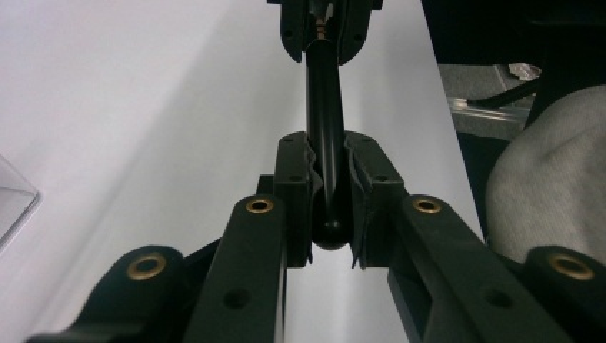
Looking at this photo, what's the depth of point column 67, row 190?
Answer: 0.178 m
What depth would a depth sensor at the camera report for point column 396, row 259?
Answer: 0.079 m
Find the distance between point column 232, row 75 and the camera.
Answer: 0.260 m
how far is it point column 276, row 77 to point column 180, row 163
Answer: 0.113 m
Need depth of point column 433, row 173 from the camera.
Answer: 0.200 m
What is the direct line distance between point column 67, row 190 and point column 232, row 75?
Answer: 0.145 m
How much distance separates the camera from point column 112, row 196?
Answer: 0.177 m
